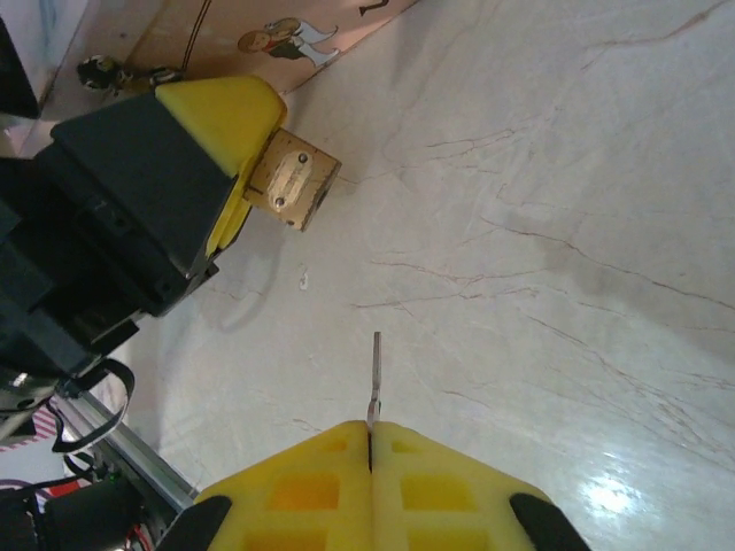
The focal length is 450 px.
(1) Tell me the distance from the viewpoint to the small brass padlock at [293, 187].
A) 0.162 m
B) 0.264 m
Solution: A)
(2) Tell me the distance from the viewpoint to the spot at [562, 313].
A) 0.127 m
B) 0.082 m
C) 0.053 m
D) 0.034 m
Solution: A)
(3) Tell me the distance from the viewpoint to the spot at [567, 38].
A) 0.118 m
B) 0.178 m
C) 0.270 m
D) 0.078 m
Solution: A)
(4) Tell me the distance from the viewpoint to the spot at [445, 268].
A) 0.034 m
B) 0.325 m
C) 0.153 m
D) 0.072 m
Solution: C)
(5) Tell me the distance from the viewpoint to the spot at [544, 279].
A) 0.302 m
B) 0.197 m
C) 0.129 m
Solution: C)
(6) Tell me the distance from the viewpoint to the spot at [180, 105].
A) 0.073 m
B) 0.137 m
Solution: B)
